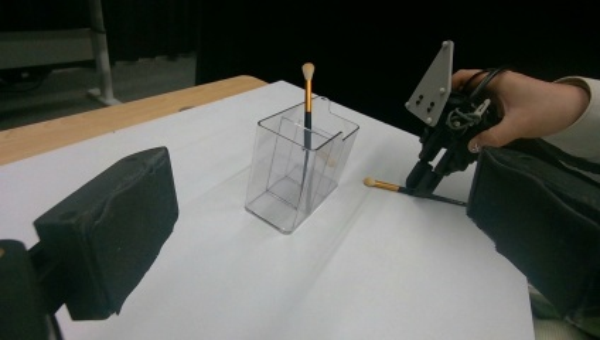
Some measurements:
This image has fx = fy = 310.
Operator: In terms of distance to the camera, which is greater: pixel (44, 176) or pixel (244, 67)?
[a] pixel (244, 67)
[b] pixel (44, 176)
Robot: a
Operator: Estimate, in the real 3D scene, the distance from pixel (232, 67) to pixel (320, 81).
[a] 28 cm
[b] 53 cm
Robot: b
Operator: Tell me how far it is between pixel (160, 64) and pixel (423, 261).
[a] 408 cm
[b] 258 cm
Robot: b
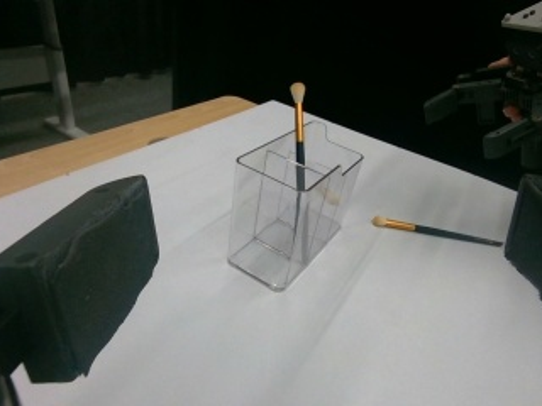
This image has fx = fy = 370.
Operator: In terms of distance to the camera, which is greater: pixel (71, 68) or pixel (353, 132)?
[a] pixel (71, 68)
[b] pixel (353, 132)
Robot: a
Operator: Estimate, in the real 3D scene, the distance from pixel (520, 100) to pixel (71, 68).
[a] 243 cm
[b] 476 cm
Robot: a
Operator: Tell me how far it is between pixel (204, 105) and pixel (231, 197).
[a] 32 cm
[b] 64 cm
[c] 129 cm
Robot: a
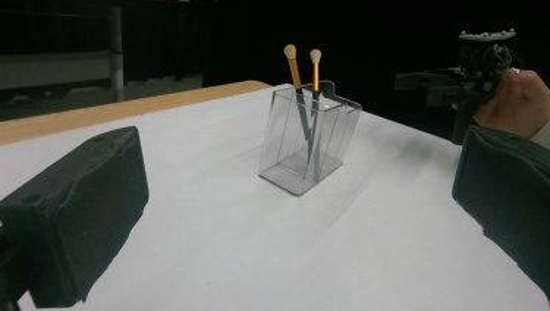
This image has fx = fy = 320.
Operator: In terms of distance to the camera, which is greater: pixel (209, 22) or pixel (239, 159)?
[a] pixel (209, 22)
[b] pixel (239, 159)
Robot: a
Operator: Estimate, in the real 3D scene, the distance from pixel (509, 160) to pixel (220, 198).
[a] 51 cm
[b] 15 cm
[c] 28 cm
Robot: c
Operator: Tell me how far it is between pixel (273, 223) and pixel (239, 159).
[a] 12 cm
[b] 18 cm
Robot: a
